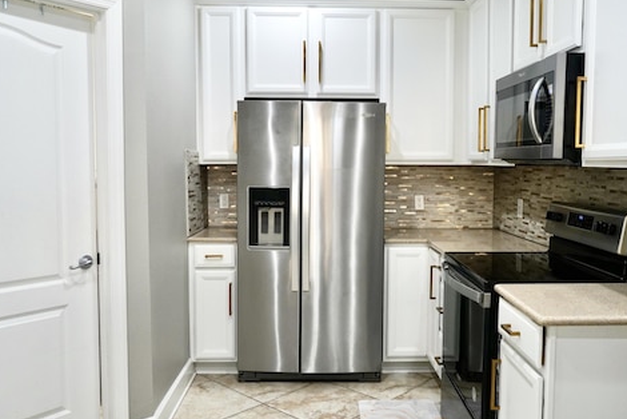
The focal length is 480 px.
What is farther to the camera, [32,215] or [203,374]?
[203,374]

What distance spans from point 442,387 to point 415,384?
0.46 meters

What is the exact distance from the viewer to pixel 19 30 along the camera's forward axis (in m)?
2.00

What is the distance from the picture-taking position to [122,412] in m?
2.31

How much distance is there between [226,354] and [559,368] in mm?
2163

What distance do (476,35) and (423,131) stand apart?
0.69 m

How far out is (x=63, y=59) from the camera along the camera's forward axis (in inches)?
83.7

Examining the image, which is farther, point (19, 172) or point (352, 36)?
point (352, 36)

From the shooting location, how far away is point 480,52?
2.93 m

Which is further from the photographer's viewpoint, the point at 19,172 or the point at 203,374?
the point at 203,374

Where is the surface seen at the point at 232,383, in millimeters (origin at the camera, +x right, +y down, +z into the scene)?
(-512, 1110, 3096)

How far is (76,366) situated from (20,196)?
812 mm

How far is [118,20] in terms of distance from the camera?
2.18 m

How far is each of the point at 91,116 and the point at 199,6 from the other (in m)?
1.34

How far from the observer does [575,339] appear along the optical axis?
57.7 inches

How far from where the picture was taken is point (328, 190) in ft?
9.57

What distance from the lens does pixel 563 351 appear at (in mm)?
1468

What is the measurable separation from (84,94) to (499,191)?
2.75 meters

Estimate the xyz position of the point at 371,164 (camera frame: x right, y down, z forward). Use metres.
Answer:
(0.36, -0.27, 2.92)

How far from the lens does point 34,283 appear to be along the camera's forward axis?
2.11m

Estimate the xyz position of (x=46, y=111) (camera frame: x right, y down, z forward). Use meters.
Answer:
(-1.14, -0.42, 2.09)
